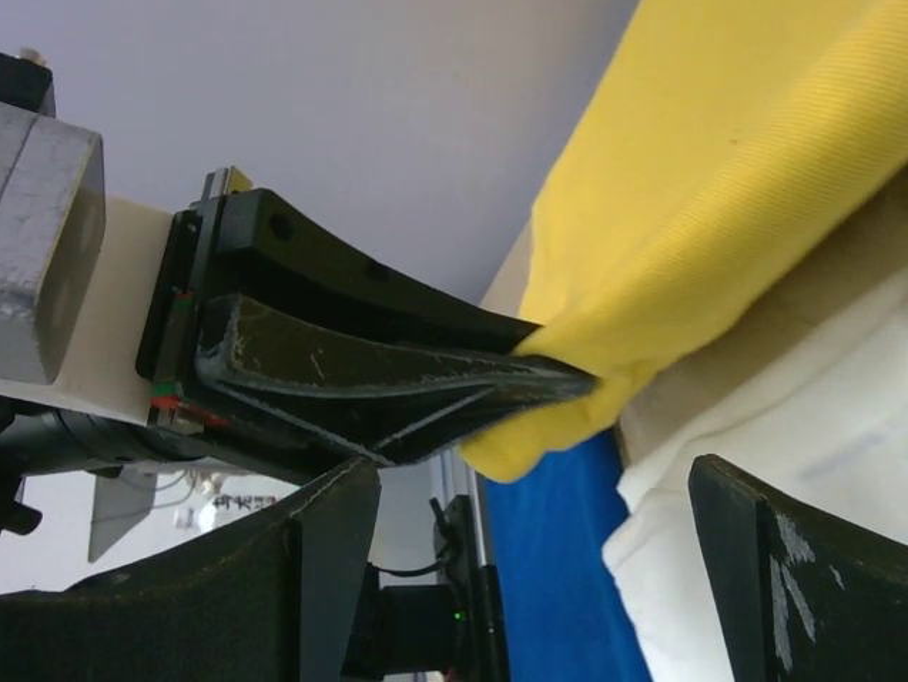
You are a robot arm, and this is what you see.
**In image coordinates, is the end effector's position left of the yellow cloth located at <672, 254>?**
Yep.

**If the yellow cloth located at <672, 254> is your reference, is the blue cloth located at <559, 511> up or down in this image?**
down

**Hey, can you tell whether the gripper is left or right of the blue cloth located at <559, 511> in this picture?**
left

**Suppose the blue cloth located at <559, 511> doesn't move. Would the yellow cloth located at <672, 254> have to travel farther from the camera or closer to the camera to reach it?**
farther

